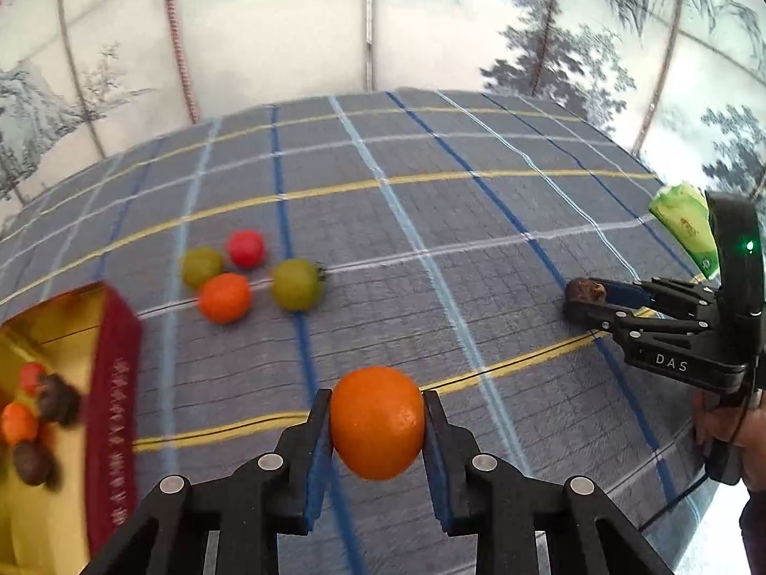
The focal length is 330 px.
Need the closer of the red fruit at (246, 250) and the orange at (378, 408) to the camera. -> the orange
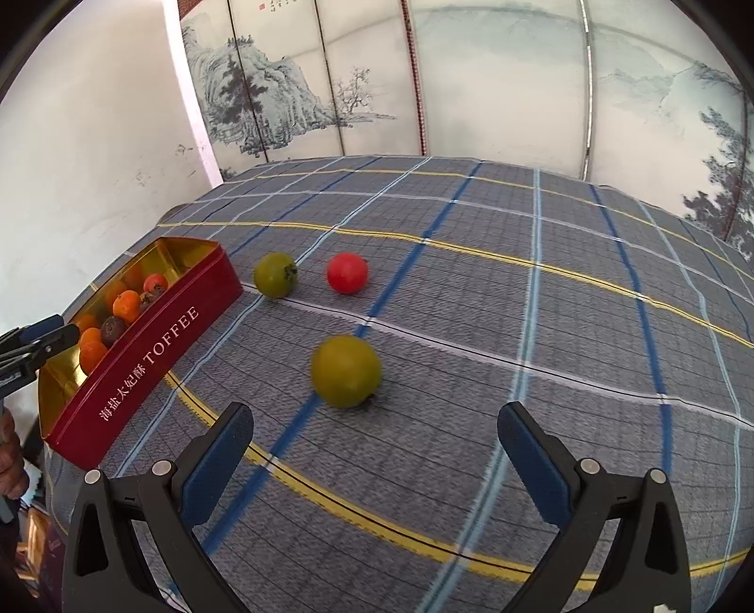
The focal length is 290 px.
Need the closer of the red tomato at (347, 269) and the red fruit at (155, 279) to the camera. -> the red tomato
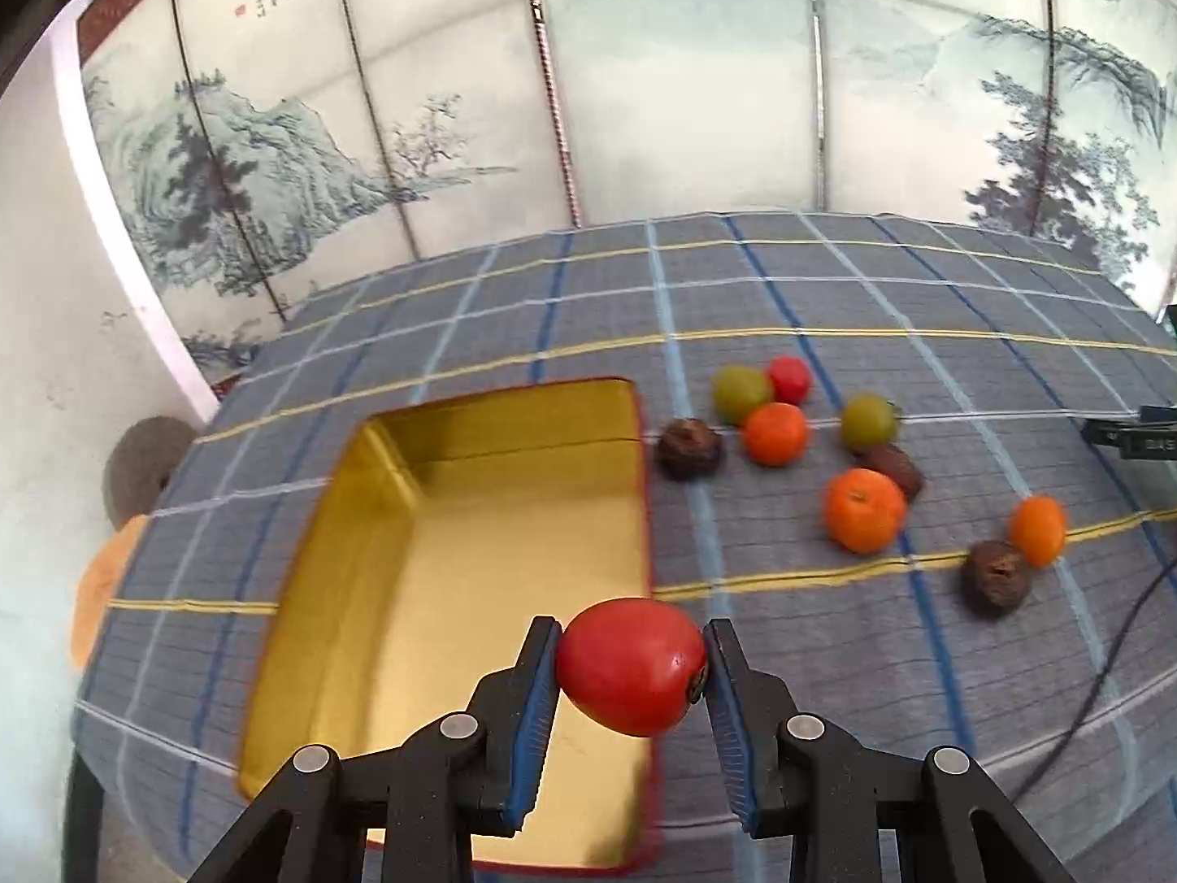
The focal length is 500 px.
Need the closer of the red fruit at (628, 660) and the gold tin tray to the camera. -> the red fruit
